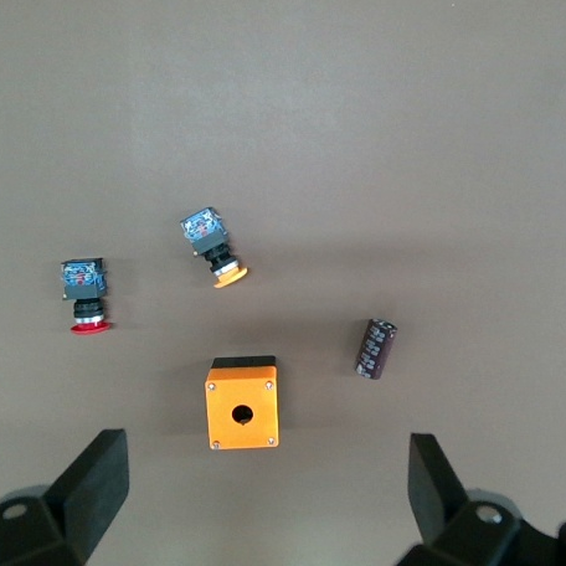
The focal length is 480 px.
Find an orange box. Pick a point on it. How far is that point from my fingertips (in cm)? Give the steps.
Where the fingertips would meet: at (273, 444), depth: about 16.4 cm
Orange box: at (242, 382), depth: about 48.9 cm
Ahead = object depth - fingertip depth = 48.9 - 16.4 = 32.5 cm
Right of the fingertips: about -5.2 cm
Down from the fingertips: about 5.5 cm
Distance = sqrt(ahead^2 + right^2 + down^2) = sqrt(32.5^2 + (-5.2)^2 + 5.5^2) = 33.4 cm
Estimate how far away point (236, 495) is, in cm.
58.7
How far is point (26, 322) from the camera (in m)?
0.525
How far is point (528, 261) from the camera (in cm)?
54.0
